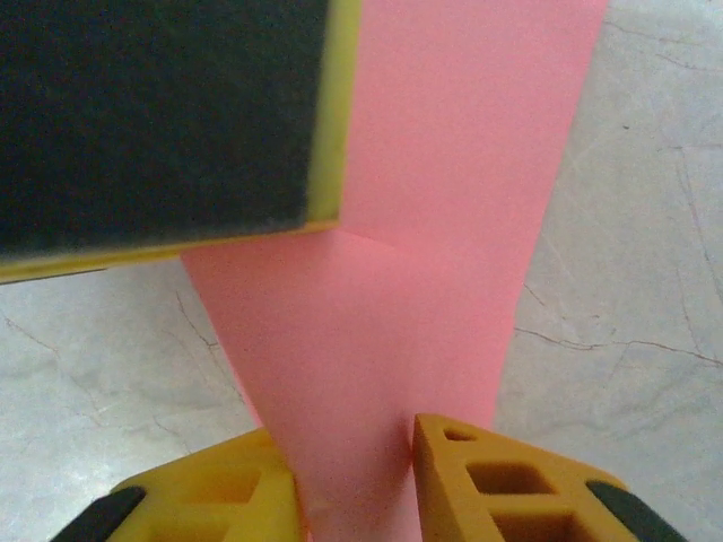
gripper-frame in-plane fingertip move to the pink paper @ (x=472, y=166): right: 2.7 centimetres; up: 4.8 centimetres
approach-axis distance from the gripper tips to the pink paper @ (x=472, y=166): 4.3 centimetres
